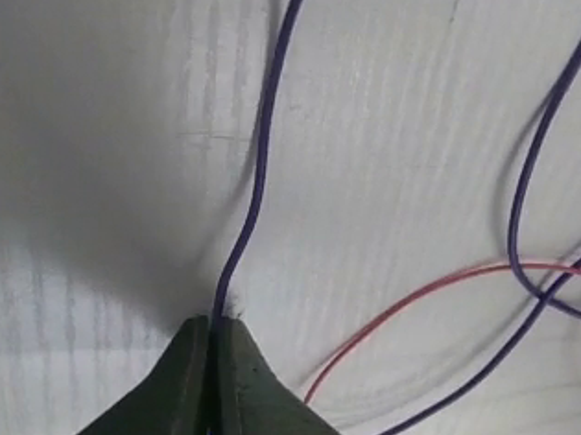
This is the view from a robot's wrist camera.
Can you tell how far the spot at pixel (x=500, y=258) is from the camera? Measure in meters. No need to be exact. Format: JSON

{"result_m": 0.16}

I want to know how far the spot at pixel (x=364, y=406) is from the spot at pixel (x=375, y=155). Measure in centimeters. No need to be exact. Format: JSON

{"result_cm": 7}

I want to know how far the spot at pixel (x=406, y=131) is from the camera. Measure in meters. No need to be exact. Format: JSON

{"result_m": 0.13}

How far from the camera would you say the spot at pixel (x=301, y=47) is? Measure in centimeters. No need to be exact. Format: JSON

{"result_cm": 12}

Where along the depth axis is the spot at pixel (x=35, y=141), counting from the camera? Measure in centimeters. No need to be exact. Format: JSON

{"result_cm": 11}

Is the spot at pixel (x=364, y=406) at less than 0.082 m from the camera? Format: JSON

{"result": false}

